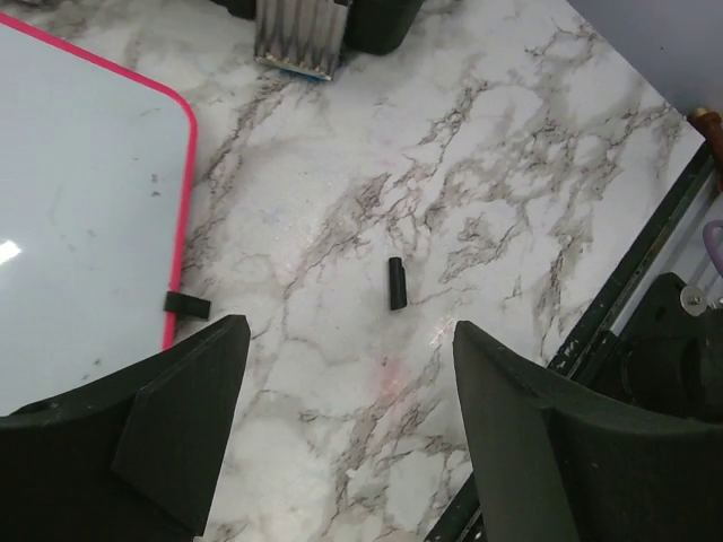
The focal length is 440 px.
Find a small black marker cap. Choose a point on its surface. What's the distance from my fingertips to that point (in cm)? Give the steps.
Where the fingertips would meet: at (345, 332), depth ≈ 14.9 cm
Small black marker cap: at (397, 283), depth ≈ 34.6 cm
Ahead = object depth - fingertip depth = 34.6 - 14.9 = 19.7 cm
Right of the fingertips ≈ 3.2 cm
Down from the fingertips ≈ -1.3 cm
Distance = √(ahead² + right² + down²) = √(19.7² + 3.2² + (-1.3)²) = 20.0 cm
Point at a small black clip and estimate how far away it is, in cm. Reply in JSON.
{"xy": [186, 304], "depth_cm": 28.4}
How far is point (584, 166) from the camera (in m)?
0.422
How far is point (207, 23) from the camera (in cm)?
36.2
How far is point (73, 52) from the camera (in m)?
0.262
